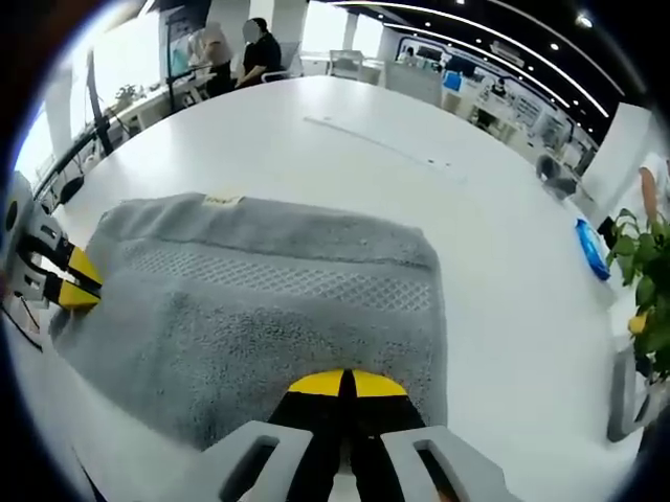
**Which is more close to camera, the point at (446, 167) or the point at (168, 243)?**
the point at (168, 243)

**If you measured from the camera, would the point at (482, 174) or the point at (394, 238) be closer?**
the point at (394, 238)

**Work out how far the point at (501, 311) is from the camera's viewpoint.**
16.2 cm

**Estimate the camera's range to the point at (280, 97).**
43.4 cm

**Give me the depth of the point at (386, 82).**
98.0 cm

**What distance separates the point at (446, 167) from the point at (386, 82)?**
119.2 cm

